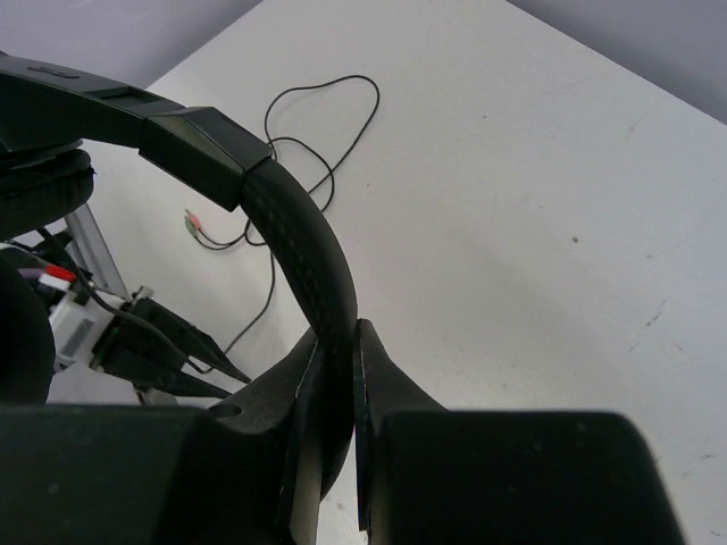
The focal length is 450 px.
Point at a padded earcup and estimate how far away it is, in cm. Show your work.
Pixel: (39, 193)
Endpoints: (35, 165), (51, 222)
Span in pixels = √((51 - 35)² + (222 - 165)²) = 59 px
Physical span ≈ 1.5 cm
Depth = focal length × physical span / span in pixels = 450 × 1.5 / 59 = 11.4 cm
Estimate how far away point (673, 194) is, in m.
0.482
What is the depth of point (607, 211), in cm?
49.4
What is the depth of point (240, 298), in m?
0.577
